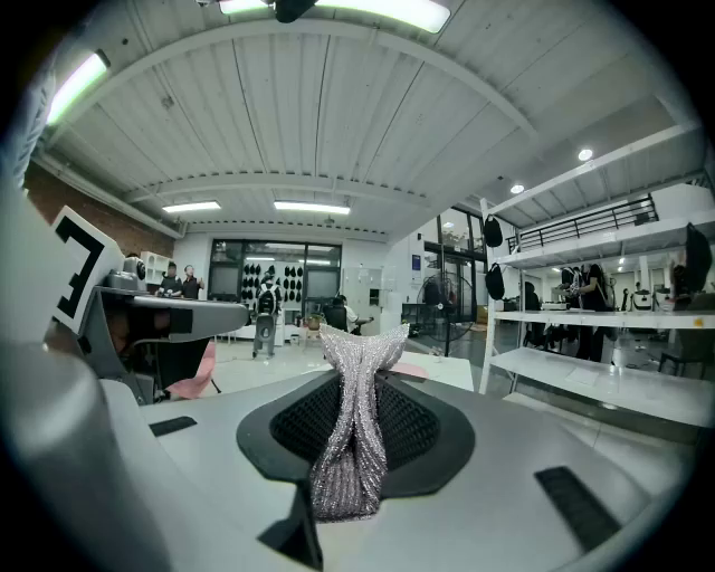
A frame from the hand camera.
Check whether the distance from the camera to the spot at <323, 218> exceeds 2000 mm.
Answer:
Yes
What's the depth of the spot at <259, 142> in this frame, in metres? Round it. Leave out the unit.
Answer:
1.44
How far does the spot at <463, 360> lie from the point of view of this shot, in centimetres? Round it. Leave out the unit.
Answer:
88
